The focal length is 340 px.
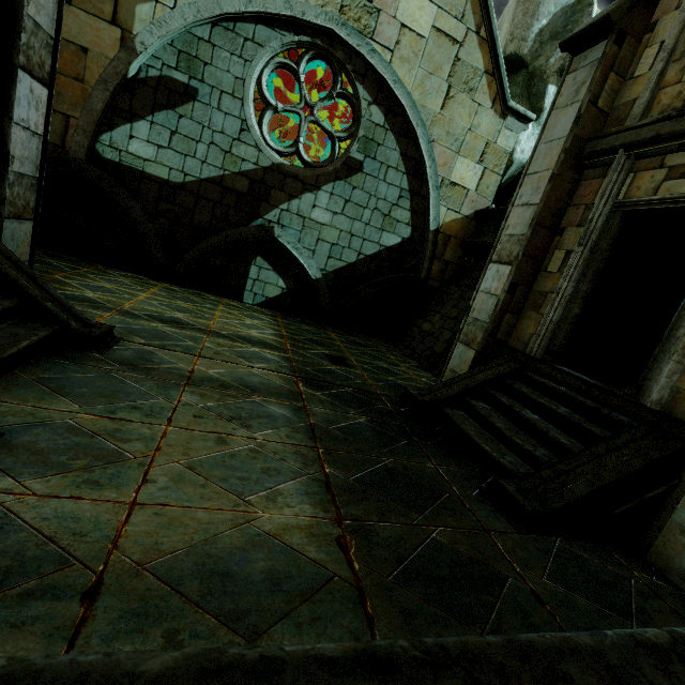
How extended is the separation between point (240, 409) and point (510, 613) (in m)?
2.87

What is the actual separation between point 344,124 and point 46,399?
14.8 m

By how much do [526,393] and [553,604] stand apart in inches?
125

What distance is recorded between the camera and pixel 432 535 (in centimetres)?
277

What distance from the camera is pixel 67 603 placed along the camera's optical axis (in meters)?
1.56

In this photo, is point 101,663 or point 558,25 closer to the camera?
point 101,663

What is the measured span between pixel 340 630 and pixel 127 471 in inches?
67.9

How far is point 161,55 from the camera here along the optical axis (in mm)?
7422

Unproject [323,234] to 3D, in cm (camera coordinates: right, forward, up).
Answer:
(-51, 934, 293)

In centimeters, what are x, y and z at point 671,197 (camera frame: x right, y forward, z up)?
(424, 441, 187)

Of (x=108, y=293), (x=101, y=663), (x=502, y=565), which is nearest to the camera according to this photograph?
(x=101, y=663)

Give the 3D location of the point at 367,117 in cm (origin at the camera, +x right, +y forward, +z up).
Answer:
(64, 876, 576)

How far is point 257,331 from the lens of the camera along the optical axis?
6984mm

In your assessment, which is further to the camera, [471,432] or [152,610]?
[471,432]

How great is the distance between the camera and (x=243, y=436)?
3.26m

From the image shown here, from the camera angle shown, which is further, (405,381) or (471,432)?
(405,381)

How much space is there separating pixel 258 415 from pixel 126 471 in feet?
4.77

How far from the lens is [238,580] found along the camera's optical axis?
1906mm

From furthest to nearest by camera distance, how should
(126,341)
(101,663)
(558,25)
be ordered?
1. (558,25)
2. (126,341)
3. (101,663)

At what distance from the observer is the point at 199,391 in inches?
151

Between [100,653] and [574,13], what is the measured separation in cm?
2074

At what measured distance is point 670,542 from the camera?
3301mm

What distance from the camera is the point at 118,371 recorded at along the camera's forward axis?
3.67 m
